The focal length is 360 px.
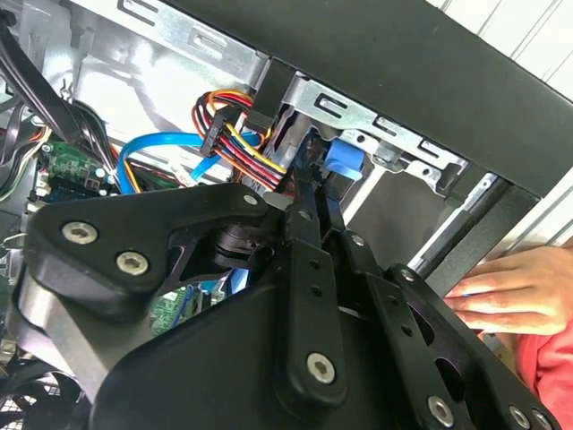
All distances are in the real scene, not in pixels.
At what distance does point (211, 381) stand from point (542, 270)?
42.8 cm

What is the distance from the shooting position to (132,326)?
69 mm

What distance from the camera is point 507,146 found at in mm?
139

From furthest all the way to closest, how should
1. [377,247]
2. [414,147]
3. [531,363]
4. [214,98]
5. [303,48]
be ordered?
[531,363] → [377,247] → [214,98] → [414,147] → [303,48]

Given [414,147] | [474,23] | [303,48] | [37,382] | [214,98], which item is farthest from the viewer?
[37,382]

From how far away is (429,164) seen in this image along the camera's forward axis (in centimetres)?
15.8

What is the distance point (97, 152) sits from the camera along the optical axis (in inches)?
8.98

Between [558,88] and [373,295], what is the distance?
0.337 m

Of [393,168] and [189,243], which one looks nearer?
[189,243]

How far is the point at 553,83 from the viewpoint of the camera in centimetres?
30.9

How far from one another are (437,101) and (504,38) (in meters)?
0.224

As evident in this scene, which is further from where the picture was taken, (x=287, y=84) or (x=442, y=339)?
(x=287, y=84)

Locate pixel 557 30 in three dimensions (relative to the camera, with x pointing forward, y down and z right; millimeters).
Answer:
(284, -148, 220)

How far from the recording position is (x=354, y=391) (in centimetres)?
6.9

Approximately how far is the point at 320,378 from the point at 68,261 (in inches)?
1.93

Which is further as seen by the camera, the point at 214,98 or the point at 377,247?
the point at 377,247

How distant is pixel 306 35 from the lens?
113 mm

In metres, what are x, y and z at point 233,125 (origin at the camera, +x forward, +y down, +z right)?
(0.153, -0.038, -0.022)

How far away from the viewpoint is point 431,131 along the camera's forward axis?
0.133m

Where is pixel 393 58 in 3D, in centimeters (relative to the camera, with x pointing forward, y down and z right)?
(11.8, -5.2, 3.6)

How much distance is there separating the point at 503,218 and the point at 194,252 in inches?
5.34

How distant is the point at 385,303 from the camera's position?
0.090 metres

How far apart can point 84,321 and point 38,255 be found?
0.047 feet
